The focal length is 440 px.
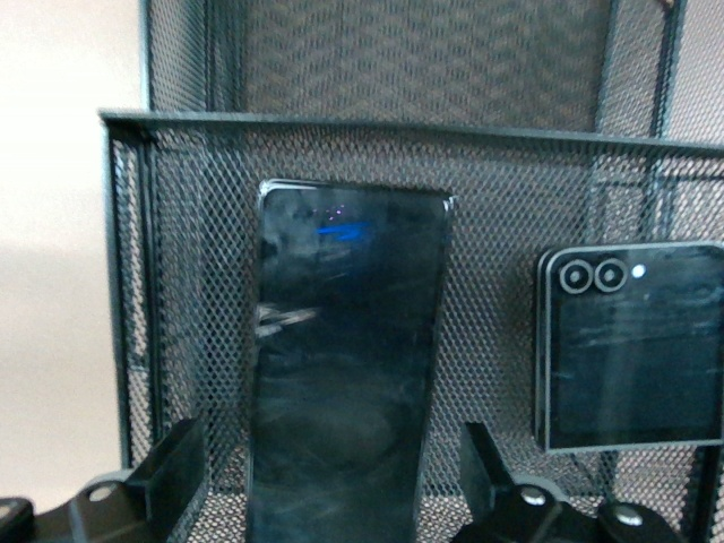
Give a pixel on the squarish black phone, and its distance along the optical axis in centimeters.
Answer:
[634, 352], 16.8 centimeters

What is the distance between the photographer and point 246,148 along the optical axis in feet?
0.548

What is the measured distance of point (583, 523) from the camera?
0.102 m

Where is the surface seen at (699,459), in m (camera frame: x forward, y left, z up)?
(0.195, -0.151, -0.084)

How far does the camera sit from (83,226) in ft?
0.944

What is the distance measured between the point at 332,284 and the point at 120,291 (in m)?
0.079

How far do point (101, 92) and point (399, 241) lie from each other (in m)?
0.238

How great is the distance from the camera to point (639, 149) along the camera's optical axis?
0.150 m

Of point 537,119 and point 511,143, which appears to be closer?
point 511,143

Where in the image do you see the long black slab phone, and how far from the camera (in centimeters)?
(339, 362), 16.9 centimeters

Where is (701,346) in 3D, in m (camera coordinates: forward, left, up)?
(0.168, -0.131, -0.028)

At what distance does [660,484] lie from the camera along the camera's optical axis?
0.717 feet

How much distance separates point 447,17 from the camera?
10.96 inches

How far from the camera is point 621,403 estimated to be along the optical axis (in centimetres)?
17.1

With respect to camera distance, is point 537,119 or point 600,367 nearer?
point 600,367

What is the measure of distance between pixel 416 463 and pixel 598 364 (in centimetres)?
8.2

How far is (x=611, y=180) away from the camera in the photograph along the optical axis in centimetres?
18.8

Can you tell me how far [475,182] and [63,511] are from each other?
16.8cm

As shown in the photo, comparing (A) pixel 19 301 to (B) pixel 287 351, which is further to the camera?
(A) pixel 19 301
